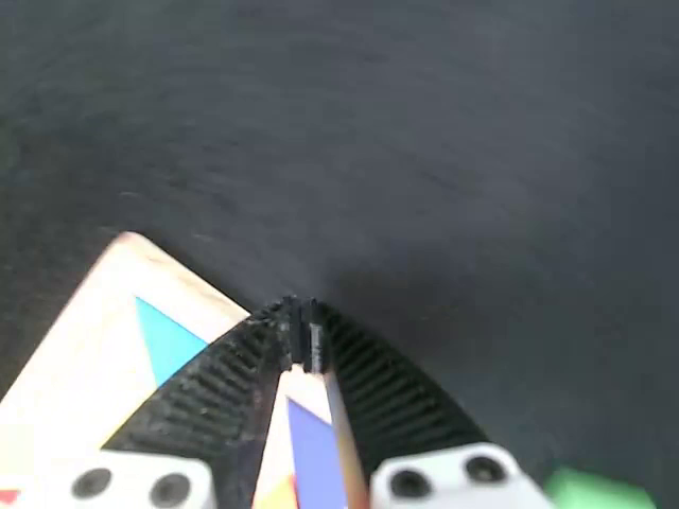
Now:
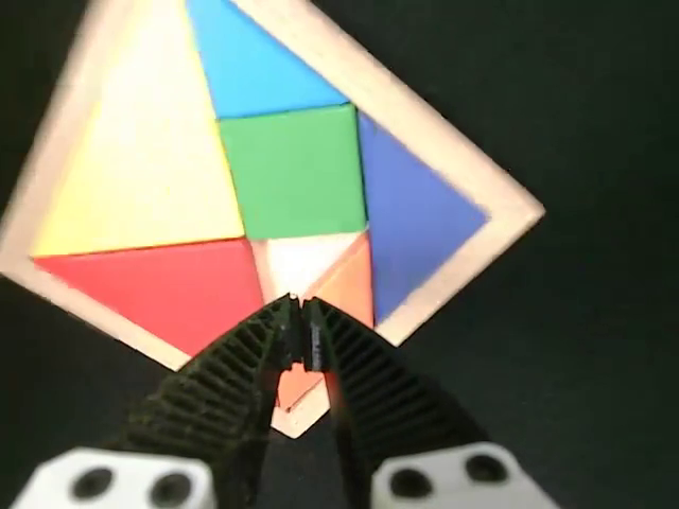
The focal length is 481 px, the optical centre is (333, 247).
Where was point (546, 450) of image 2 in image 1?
out of view
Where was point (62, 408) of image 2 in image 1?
out of view
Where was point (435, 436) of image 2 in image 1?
on the gripper
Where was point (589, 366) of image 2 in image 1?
out of view
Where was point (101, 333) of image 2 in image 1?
out of view
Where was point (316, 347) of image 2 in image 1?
on the gripper
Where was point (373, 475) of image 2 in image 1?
on the gripper
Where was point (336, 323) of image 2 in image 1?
on the gripper
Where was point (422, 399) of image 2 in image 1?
on the gripper
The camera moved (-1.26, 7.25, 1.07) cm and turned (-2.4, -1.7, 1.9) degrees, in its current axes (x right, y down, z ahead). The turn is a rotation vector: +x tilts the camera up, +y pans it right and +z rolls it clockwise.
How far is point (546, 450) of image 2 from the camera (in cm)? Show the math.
Same point in image 1: out of view, so can't triangulate
Depth by eye ≈ 19.9 cm
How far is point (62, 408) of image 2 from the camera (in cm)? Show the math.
Same point in image 1: out of view, so can't triangulate
Depth by eye ≈ 19.3 cm
